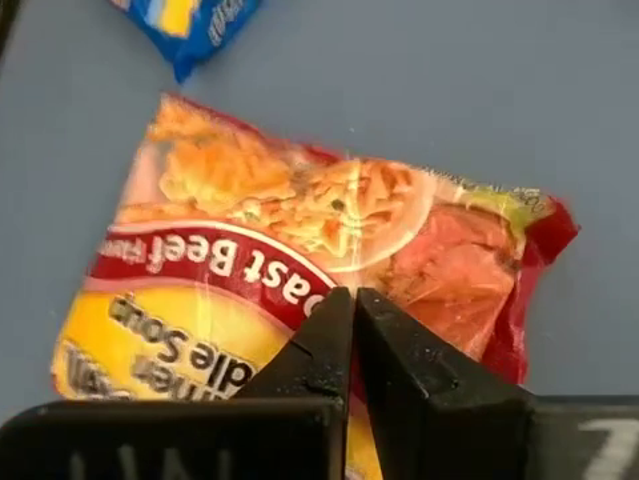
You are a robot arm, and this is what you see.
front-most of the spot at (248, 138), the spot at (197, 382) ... the spot at (197, 382)
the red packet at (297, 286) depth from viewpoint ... 109 mm
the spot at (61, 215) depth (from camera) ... 196 mm
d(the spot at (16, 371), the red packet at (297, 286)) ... 146 mm
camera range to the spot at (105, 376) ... 119 mm
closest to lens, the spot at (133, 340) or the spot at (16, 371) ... the spot at (133, 340)
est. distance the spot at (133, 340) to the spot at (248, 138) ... 69 mm
